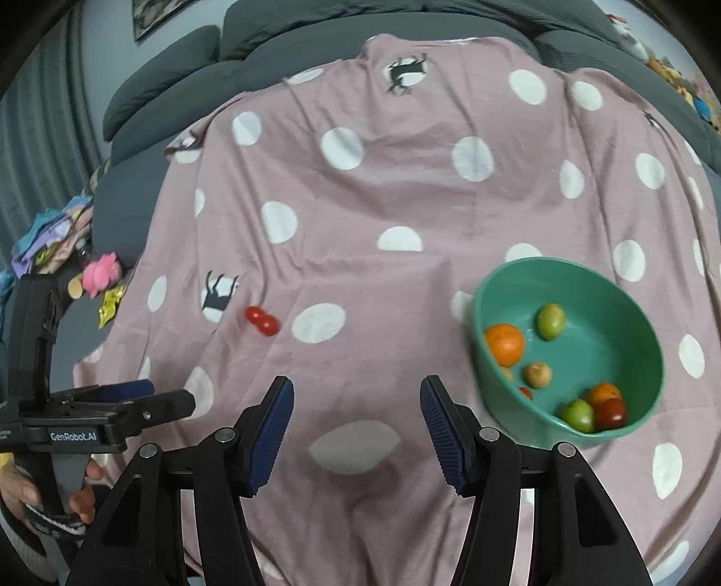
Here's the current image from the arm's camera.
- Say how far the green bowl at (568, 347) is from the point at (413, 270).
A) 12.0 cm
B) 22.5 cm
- B
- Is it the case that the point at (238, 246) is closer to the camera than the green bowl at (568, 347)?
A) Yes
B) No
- B
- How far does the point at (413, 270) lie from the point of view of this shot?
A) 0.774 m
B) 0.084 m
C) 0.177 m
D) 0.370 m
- D
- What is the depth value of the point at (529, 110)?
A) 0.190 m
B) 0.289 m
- B
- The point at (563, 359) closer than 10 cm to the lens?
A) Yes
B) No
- B
